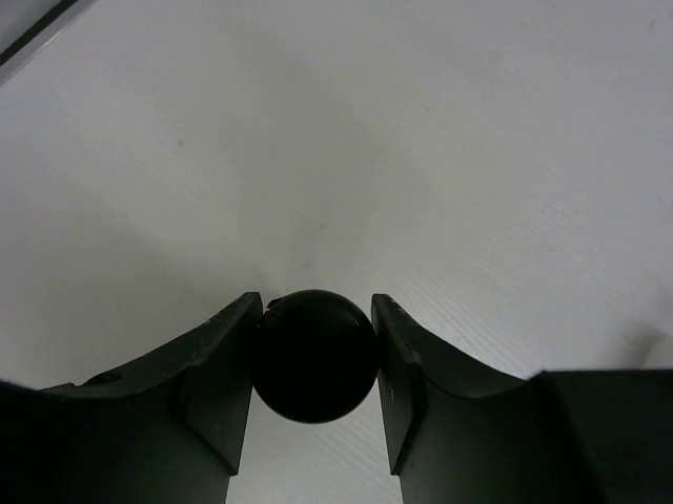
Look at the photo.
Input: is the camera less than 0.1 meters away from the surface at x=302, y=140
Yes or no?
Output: No
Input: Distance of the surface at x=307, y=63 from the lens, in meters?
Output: 0.262 meters.
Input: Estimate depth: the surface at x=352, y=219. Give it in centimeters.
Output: It's roughly 24.9 centimeters from the lens.
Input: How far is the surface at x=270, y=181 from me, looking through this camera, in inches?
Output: 9.7 inches, roughly.
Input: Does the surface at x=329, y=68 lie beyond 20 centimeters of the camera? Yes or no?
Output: Yes
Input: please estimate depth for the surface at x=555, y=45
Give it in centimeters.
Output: 28.4 centimeters.
